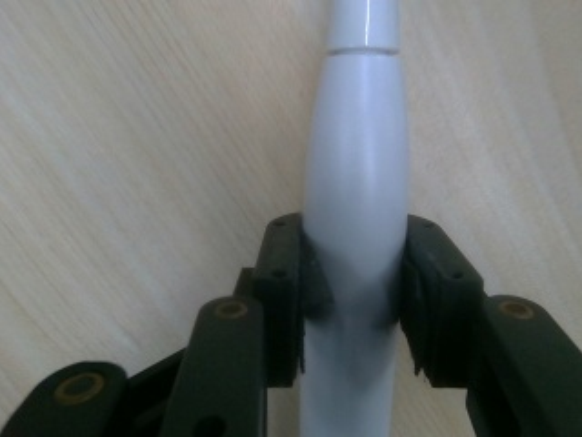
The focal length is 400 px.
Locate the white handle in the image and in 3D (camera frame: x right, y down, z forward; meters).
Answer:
[355, 164], at (0.013, -0.011, 0.080)

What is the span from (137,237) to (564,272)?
14.0cm

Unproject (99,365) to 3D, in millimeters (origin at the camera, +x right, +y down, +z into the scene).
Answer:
(-30, 23, 63)

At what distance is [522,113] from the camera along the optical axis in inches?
4.55

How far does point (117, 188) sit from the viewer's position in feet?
0.408

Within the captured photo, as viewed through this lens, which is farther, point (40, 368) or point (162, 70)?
point (40, 368)

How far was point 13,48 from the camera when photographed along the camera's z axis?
117 mm

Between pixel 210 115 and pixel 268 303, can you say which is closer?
pixel 268 303

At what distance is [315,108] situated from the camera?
86mm

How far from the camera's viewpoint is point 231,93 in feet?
0.385

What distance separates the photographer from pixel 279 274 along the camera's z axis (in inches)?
2.93

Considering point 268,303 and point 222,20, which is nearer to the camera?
point 268,303

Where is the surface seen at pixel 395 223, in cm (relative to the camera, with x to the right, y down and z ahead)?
(2.3, 0.1, 8.4)

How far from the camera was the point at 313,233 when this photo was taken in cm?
8.7

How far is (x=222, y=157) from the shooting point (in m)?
0.121

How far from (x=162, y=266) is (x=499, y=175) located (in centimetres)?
11.0

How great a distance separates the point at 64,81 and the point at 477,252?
137 mm
